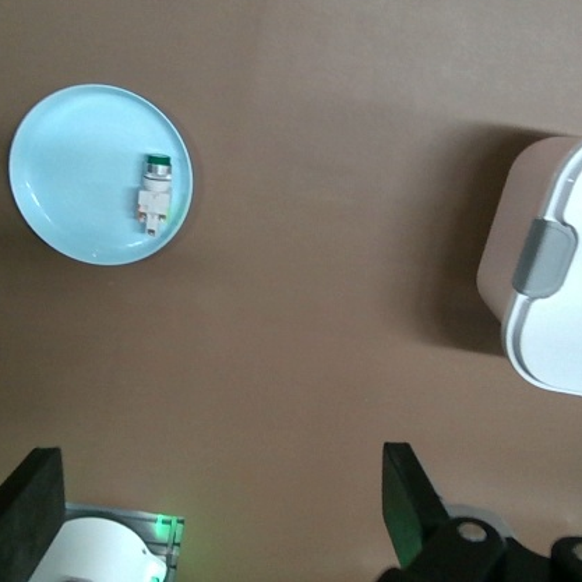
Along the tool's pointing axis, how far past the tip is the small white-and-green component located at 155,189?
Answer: Ignoring sideways offset, the small white-and-green component located at 155,189 is ahead of the fingertips along the gripper's axis by 38.5 cm.
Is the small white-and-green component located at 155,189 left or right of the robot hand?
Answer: Aligning the TCP with the small white-and-green component located at 155,189 requires a shift to the left.
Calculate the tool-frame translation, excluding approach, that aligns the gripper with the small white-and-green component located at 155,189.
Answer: To line the gripper up with the small white-and-green component located at 155,189 in its own frame, it should move 9.4 cm left and 9.2 cm up.
